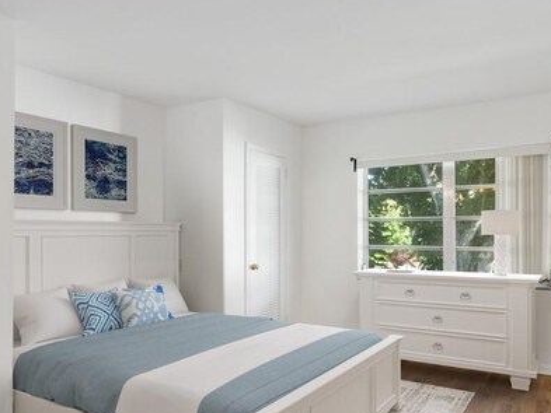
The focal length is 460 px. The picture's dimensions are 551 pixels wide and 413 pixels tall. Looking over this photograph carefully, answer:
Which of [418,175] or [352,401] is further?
[418,175]

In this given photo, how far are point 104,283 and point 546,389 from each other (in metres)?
3.56

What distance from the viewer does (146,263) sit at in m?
4.20

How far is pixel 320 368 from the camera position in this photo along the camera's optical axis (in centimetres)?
243

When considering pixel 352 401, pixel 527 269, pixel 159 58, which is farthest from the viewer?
pixel 527 269

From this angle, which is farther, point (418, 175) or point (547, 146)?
point (418, 175)

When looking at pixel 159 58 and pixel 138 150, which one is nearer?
pixel 159 58

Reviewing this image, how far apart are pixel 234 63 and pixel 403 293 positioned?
2.37m

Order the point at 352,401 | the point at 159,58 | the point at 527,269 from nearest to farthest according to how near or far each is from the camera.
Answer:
1. the point at 352,401
2. the point at 159,58
3. the point at 527,269

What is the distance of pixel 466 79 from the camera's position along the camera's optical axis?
139 inches

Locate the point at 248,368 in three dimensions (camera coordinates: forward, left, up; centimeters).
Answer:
(235, 13, -82)

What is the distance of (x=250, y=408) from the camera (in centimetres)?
195

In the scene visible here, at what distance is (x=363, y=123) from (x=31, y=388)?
368 centimetres

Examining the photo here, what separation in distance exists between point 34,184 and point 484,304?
11.7 feet

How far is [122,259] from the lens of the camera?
4.03 meters

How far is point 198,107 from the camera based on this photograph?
4.43m

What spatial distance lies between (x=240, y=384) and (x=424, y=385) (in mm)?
2113

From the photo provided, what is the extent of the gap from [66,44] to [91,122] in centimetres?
98

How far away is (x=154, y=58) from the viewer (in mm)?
3319

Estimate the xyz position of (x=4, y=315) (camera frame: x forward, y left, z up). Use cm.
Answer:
(274, 149, -61)

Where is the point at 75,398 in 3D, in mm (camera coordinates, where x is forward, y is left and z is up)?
(2470, 1011, -981)

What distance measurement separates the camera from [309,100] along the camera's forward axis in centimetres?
426

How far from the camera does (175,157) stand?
4.55 metres
